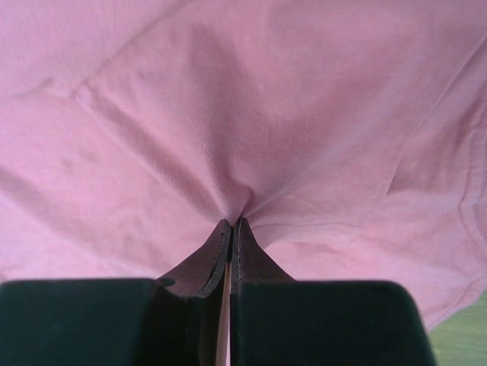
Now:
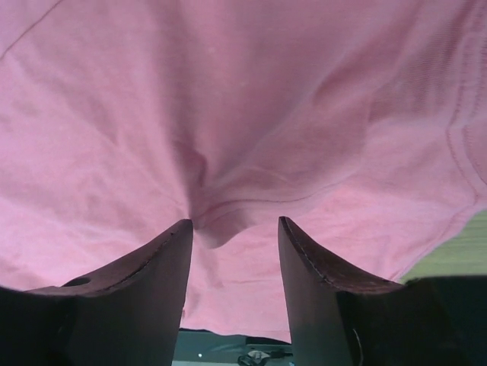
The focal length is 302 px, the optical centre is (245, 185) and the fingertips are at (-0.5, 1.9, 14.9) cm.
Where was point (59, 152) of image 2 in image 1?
[108, 194]
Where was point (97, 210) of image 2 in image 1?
[130, 248]
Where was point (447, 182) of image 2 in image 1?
[460, 251]
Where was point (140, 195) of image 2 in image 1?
[172, 239]
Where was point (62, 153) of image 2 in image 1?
[110, 196]
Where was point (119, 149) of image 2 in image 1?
[163, 197]
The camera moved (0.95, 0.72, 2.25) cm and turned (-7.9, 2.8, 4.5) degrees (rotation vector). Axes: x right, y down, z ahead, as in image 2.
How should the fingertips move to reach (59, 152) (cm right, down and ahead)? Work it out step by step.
In image 1: (108, 194)
Lens distortion: small
Without the rotation = (108, 194) rotated by (7.9, -2.8, -4.5) degrees = (89, 164)
Parallax in x = 89 - 59 = 30 px
Pixels from centre = 89 - 245 = -156 px
Depth = (focal length · move right - pixels from centre · move ahead) / parallax = (302 · 0.95 - (-156) · 2.25) / 30 = (286.9 - (-351)) / 30 = 637.9 / 30 = 21.3 cm
Right of the camera = (x - centre x) · depth / focal length = (59 - 245) · 21.3 / 302 = -13.1 cm
Down from the camera = (y - centre y) · depth / focal length = (152 - 185) · 21.3 / 302 = -2.3 cm
From the fingertips = (right, down, depth) - fingertips = (-13.1, -2.3, 21.3) - (-0.5, 1.9, 14.9) = (-12.6, -4.2, 6.4) cm
Between the fingers? no
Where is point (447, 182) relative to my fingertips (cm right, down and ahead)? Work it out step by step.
In image 1: (460, 251)
Lens distortion: small
Without the rotation = (460, 251) rotated by (7.9, -2.8, -4.5) degrees = (438, 191)
Parallax in x = 438 - 447 = -9 px, too small to triangulate
Depth by eye ≈ 18.8 cm
Right of the camera ≈ 12.8 cm
Down from the camera ≈ -0.2 cm
From the fingertips = (right, down, depth) - fingertips = (12.8, -0.2, 18.8) - (-0.5, 1.9, 14.9) = (13.3, -2.1, 3.9) cm
Between the fingers? no
